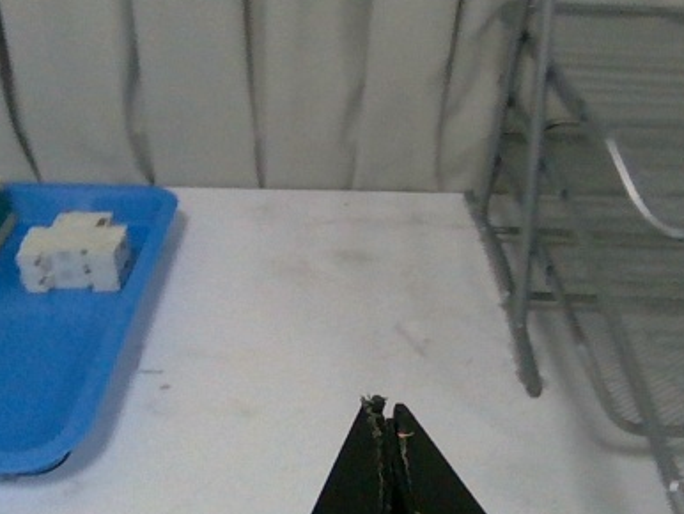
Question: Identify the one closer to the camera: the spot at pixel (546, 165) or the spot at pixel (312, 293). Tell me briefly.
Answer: Should be the spot at pixel (546, 165).

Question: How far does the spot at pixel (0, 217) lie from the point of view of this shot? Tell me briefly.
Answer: Depth: 59.4 centimeters.

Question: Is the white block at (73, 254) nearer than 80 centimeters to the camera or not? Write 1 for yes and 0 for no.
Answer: 1

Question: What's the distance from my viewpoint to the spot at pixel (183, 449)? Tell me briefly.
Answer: Depth: 42.3 centimeters.

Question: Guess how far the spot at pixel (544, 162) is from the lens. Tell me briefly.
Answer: 46.8 centimeters or so.

